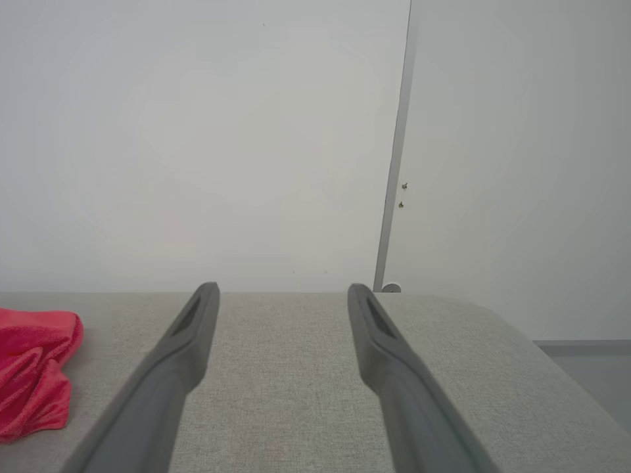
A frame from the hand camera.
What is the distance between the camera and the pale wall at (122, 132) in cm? ~49cm
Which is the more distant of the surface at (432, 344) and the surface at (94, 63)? the surface at (94, 63)
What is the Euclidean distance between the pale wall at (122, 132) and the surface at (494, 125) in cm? ~64cm
